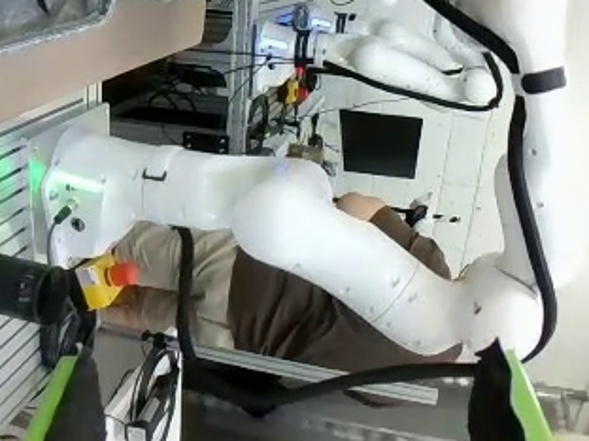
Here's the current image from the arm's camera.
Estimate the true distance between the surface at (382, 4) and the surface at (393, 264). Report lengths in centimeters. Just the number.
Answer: 163.5
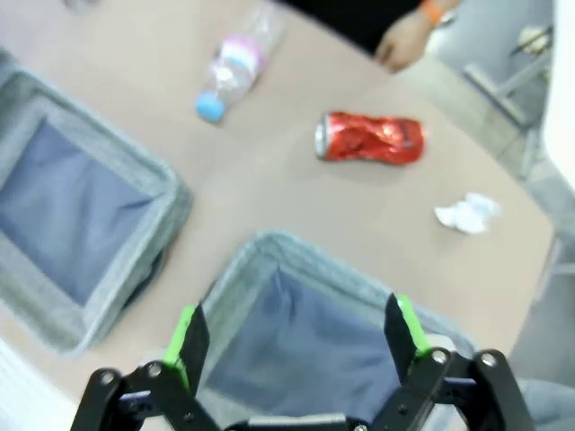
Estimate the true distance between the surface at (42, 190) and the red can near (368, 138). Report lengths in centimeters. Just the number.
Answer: 39.5
